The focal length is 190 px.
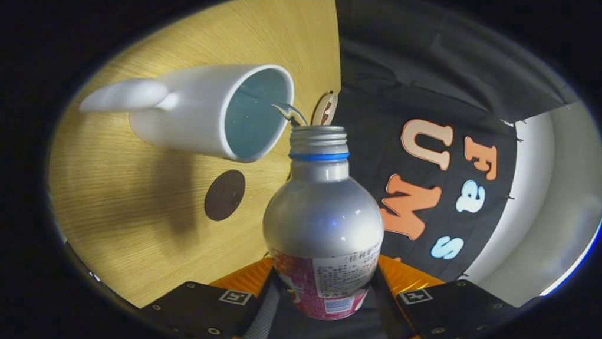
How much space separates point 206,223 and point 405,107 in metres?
1.025

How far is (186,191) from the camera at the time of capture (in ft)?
0.707

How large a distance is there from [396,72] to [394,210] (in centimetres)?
83.8

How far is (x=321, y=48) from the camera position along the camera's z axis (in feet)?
1.521

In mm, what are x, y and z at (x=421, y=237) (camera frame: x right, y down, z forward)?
(597, 386, 746)

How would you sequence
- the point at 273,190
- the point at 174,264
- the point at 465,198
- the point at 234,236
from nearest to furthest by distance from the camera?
the point at 174,264, the point at 234,236, the point at 273,190, the point at 465,198

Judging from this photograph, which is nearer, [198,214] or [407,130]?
[198,214]

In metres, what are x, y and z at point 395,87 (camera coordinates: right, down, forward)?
(0.494, -0.524, 0.843)

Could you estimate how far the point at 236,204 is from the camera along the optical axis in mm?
352

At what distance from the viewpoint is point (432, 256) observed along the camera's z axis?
2.332 feet

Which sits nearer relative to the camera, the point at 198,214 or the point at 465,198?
the point at 198,214

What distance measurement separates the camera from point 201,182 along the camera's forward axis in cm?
24.2

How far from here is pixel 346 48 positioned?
78.2cm

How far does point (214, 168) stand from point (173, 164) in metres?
0.083

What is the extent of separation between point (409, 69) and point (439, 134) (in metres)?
0.435

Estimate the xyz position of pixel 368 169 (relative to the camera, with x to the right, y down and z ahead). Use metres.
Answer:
(0.319, -0.003, 0.869)

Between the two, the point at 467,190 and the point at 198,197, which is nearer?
the point at 198,197

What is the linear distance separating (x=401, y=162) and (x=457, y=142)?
36.9cm

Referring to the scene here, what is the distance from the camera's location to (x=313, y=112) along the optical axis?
2.082 ft

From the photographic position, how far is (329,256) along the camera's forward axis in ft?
0.266

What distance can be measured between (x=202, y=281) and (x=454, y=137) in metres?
1.192

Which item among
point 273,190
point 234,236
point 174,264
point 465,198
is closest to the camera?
point 174,264

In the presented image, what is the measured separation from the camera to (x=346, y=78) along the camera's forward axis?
0.918 meters
